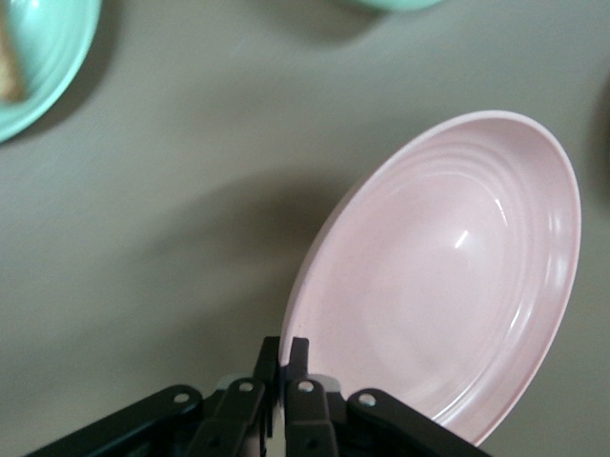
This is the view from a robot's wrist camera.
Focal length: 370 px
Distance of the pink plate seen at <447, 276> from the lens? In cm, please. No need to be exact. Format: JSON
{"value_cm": 20}

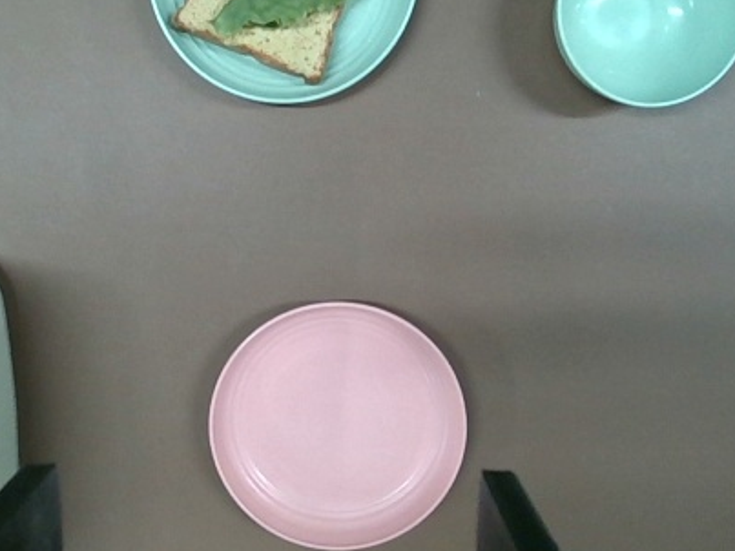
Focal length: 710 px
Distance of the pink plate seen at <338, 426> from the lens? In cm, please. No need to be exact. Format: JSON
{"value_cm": 57}

